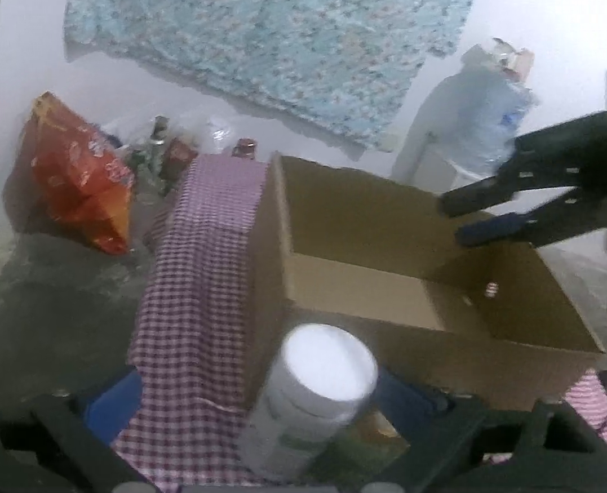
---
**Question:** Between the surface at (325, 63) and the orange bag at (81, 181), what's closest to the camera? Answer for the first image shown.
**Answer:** orange bag at (81, 181)

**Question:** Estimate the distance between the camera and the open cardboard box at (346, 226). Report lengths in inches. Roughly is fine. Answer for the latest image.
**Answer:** 19

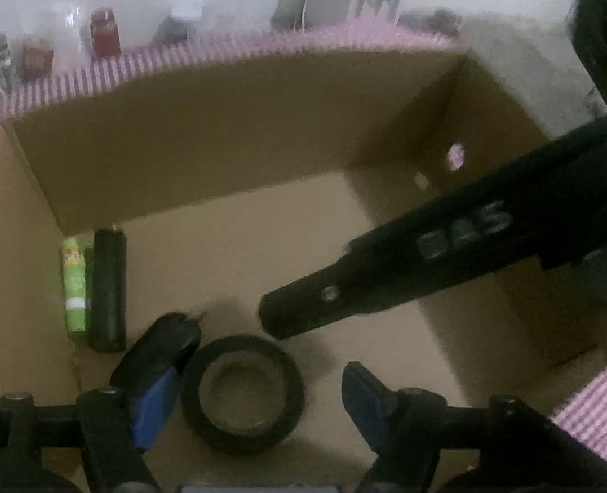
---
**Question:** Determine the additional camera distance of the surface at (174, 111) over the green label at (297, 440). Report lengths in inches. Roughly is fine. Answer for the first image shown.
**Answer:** 48

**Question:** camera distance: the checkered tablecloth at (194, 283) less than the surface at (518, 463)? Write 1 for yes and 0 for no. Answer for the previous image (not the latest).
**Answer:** 0

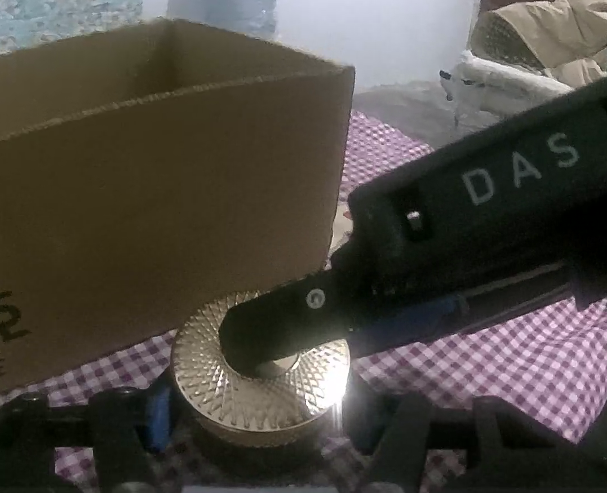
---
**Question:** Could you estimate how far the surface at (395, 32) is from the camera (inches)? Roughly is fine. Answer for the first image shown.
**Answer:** 55

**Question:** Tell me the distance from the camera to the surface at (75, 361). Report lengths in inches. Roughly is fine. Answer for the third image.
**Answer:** 7

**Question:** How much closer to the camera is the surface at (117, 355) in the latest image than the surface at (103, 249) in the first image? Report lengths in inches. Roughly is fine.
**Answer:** 34

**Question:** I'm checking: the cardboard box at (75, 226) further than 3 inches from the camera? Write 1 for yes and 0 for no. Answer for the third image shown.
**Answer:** 1

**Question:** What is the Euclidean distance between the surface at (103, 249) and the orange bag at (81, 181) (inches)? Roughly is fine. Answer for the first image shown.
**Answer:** 9

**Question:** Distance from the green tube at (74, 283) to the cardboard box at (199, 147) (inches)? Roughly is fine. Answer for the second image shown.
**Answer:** 5

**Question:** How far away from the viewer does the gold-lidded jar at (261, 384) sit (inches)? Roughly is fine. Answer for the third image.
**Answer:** 5

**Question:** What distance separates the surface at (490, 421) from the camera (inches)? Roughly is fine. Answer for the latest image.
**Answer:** 3

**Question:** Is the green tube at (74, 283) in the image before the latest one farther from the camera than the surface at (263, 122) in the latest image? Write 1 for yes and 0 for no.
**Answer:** 1

